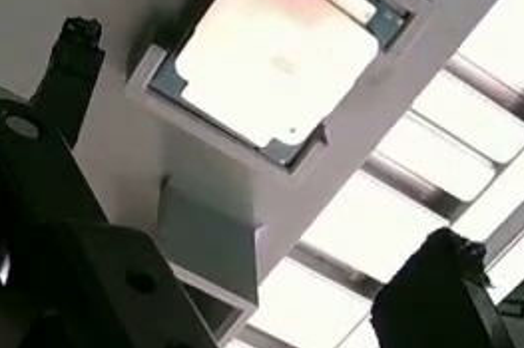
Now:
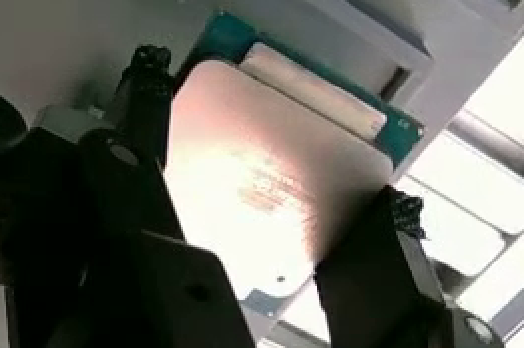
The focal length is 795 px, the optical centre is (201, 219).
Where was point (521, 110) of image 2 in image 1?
[508, 52]
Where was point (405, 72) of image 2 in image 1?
[410, 15]
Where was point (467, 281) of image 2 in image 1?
[463, 205]
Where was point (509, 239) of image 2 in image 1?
[499, 168]
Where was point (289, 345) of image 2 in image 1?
[310, 264]
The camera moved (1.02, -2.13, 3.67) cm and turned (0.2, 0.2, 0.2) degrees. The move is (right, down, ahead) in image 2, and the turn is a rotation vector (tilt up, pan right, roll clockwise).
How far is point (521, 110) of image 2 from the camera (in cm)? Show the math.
In image 1: (508, 52)
Lens distortion: small
Without the rotation = (508, 52) rotated by (-0.2, -0.2, -0.2) degrees = (504, 54)
Shift in y = 54 - 110 = -56 px
Pixels from centre = 54 - 219 = -165 px
Depth = (focal length * move down - pixels from centre * move ahead) / shift = (795 * (-2.13) - (-165) * 3.67) / (-56) = (-1693.35 - (-605.55)) / (-56) = -1087.8 / (-56) = 19.4 cm
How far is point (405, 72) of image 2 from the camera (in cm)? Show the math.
In image 1: (410, 15)
Lens distortion: small
Without the rotation = (410, 15) rotated by (-0.2, -0.2, -0.2) degrees = (406, 17)
Shift in y = 17 - 72 = -55 px
Pixels from centre = 17 - 219 = -202 px
Depth = (focal length * move down - pixels from centre * move ahead) / shift = (795 * (-2.13) - (-202) * 3.67) / (-55) = (-1693.35 - (-741.34)) / (-55) = -952.01 / (-55) = 17.3 cm
